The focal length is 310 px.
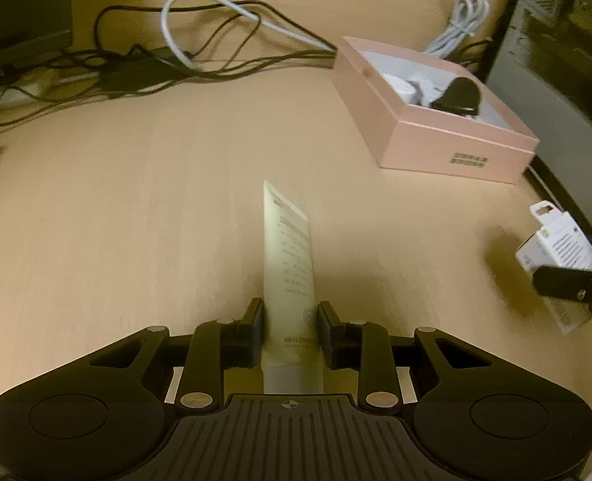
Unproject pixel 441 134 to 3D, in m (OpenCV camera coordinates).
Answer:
(0.131, -0.094, 0.248)

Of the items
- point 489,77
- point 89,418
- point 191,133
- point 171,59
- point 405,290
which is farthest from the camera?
point 489,77

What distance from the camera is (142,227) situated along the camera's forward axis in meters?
0.192

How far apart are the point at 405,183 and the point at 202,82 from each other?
0.262 metres

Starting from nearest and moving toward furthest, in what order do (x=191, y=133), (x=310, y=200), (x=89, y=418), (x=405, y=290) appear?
(x=89, y=418) → (x=405, y=290) → (x=310, y=200) → (x=191, y=133)

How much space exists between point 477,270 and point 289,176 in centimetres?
17.0

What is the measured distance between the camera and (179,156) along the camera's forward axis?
241 millimetres

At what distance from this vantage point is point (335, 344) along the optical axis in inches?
3.89

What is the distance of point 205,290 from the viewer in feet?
0.569

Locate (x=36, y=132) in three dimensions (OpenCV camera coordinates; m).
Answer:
(-0.282, -0.116, 0.238)

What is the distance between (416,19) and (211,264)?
457 millimetres

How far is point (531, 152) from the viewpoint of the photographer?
0.899ft

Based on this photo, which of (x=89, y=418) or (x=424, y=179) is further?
(x=424, y=179)

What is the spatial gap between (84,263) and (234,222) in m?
0.106

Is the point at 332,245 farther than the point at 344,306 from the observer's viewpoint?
Yes

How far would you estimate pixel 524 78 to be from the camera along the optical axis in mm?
296

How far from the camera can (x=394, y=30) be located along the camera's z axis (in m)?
0.377

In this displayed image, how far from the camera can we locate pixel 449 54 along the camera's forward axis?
1.247 ft

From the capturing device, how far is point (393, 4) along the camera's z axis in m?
0.341

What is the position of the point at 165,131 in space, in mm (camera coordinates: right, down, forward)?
(-121, -101, 261)

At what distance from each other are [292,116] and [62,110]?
10.76 inches

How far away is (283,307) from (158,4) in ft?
1.323
